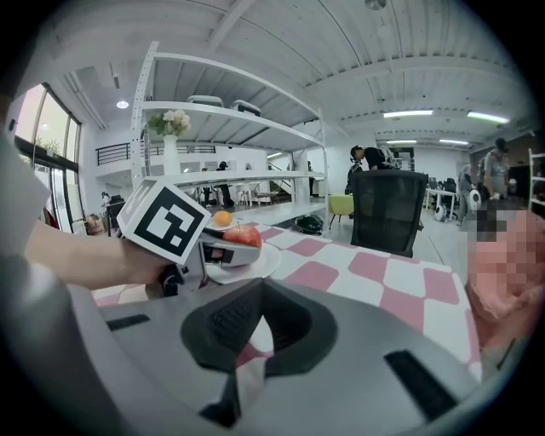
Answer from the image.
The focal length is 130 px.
more remote of the apple at [243, 236] and the spot at pixel [164, 137]	spot at pixel [164, 137]
the spot at pixel [211, 253] depth value (centimeters)	15.1
depth order the spot at pixel [319, 157] vs the spot at pixel [276, 263] - farther	spot at pixel [319, 157]
the spot at pixel [271, 262] z distance from camera (centimeters)	24.1
